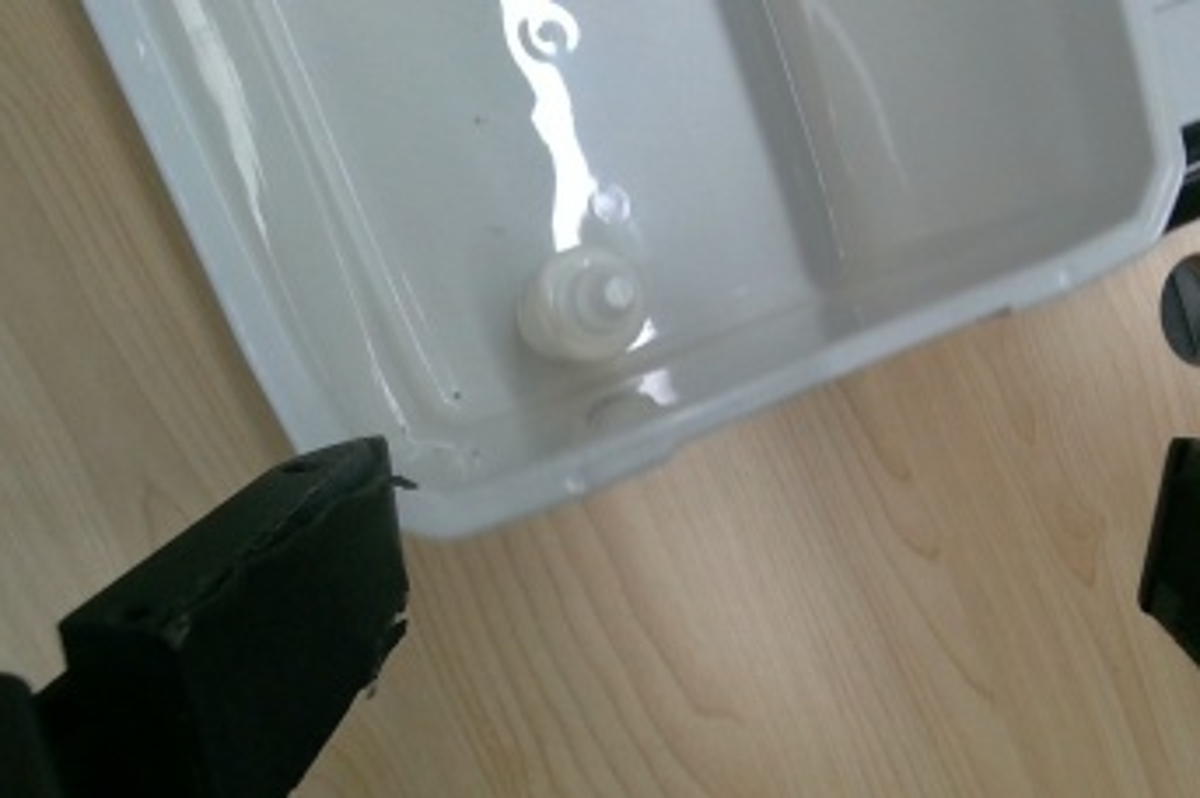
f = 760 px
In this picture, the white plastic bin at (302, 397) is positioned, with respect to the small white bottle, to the left.
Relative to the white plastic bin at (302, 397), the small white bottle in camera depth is farther.
